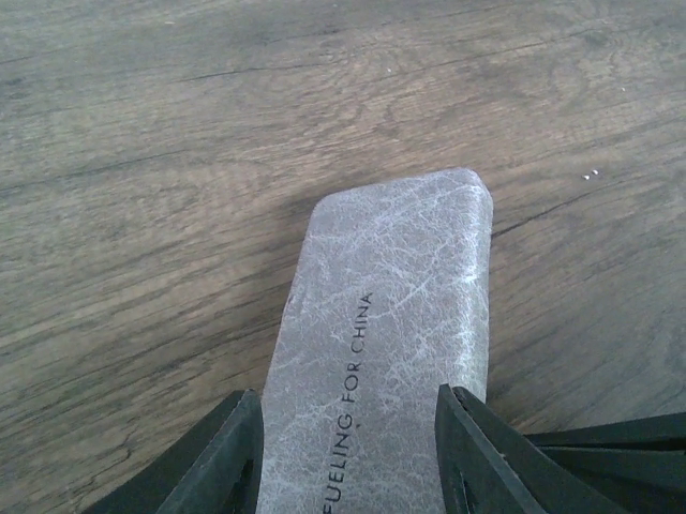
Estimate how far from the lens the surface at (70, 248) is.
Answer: Around 174 millimeters.
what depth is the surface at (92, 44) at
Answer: About 220 millimeters from the camera.
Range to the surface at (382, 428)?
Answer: It's about 108 millimeters away.
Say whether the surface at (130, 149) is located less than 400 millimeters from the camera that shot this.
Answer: yes
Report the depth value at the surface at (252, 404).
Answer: It's 88 millimeters away.
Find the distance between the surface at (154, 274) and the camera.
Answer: Approximately 175 millimeters.
